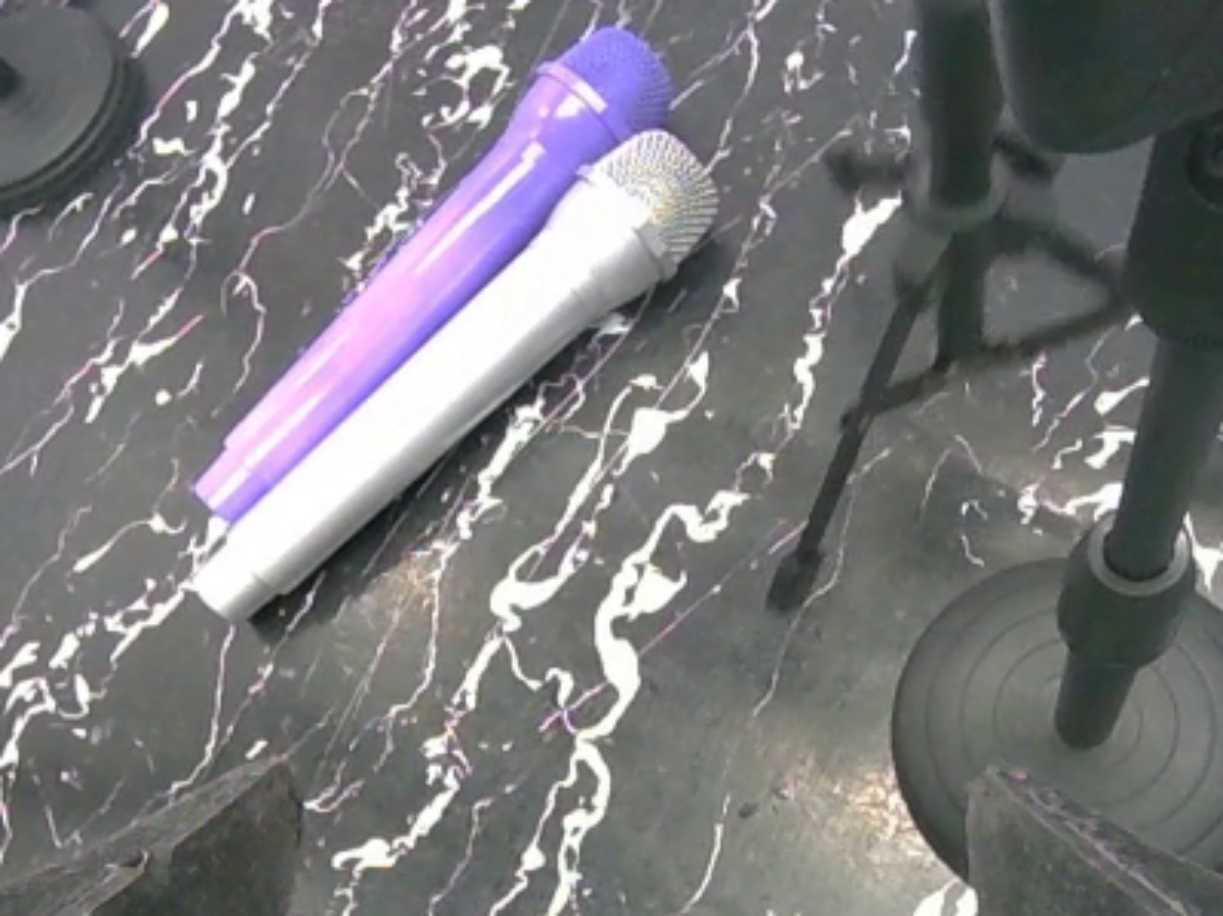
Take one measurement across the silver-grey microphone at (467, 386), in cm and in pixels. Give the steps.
Physical size ≈ 22.9 cm
Edges: (241, 617), (694, 156)
Apparent size = √((694 - 241)² + (617 - 156)²) = 646 px
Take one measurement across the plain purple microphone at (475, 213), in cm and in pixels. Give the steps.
Physical size ≈ 21.3 cm
Edges: (225, 447), (650, 50)
Apparent size = √((650 - 225)² + (447 - 50)²) = 582 px
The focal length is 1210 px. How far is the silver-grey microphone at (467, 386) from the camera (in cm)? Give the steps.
Distance = focal length · physical size / apparent size = 1210 · 22.9 / 646 = 42.9 cm
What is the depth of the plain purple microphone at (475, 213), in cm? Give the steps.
Distance = focal length · physical size / apparent size = 1210 · 21.3 / 582 = 44.3 cm
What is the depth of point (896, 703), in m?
0.371
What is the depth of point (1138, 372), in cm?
39.4
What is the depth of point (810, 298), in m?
0.433
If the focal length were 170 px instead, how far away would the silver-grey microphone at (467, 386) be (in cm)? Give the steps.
Distance = focal length · physical size / apparent size = 170 · 22.9 / 646 = 6.0 cm
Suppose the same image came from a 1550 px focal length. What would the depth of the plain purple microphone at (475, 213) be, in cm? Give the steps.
Distance = focal length · physical size / apparent size = 1550 · 21.3 / 582 = 56.7 cm
